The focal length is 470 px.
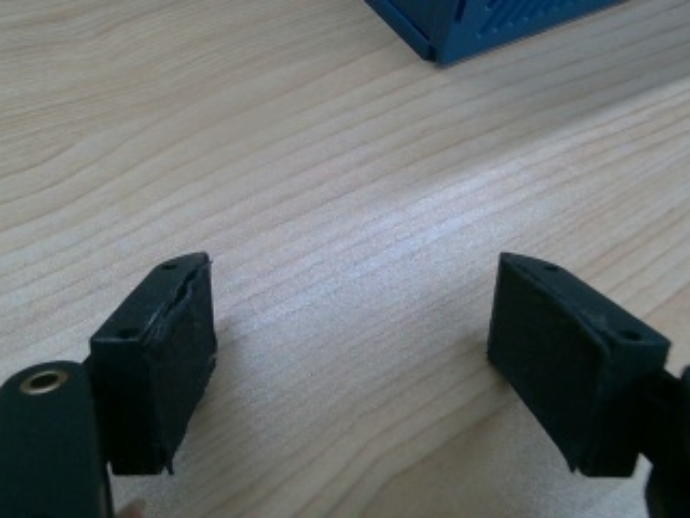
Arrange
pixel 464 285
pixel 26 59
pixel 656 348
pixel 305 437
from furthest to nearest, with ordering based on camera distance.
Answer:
pixel 26 59 > pixel 464 285 > pixel 305 437 > pixel 656 348

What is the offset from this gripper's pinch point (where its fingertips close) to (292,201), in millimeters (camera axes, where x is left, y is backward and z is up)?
(15, -14, 23)

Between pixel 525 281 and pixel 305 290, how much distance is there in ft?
0.170

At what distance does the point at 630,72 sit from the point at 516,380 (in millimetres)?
130

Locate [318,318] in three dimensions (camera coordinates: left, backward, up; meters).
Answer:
(0.007, -0.111, -0.014)

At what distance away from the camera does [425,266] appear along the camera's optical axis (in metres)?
0.120

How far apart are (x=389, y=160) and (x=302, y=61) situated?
0.050m

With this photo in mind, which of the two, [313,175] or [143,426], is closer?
[143,426]

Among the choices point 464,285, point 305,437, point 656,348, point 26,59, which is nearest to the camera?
point 656,348

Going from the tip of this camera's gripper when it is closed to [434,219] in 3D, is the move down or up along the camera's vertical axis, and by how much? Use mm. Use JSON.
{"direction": "up", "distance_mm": 18}

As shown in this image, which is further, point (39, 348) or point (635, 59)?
point (635, 59)

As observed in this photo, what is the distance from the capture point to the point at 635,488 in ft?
0.303

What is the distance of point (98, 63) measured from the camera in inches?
5.96

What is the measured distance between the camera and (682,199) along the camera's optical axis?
0.445ft

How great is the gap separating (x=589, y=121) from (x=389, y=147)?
0.208 feet

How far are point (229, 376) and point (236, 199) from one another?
49mm

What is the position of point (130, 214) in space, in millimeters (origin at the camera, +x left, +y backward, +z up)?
(58, -122, 12)

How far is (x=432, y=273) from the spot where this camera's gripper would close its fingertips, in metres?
0.022

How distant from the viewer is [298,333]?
4.29 inches

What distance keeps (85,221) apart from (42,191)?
1.8 centimetres

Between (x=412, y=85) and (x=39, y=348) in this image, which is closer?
(x=39, y=348)

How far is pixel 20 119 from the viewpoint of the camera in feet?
0.448

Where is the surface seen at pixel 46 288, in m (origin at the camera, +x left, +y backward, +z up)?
(0.074, -0.110, -0.007)

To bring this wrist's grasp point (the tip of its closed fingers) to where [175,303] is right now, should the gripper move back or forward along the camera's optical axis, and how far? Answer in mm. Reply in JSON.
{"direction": "back", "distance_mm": 40}

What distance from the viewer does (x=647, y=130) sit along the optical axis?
14.9cm

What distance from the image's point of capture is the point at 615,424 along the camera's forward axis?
2.66 inches

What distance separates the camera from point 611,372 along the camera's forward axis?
65 millimetres
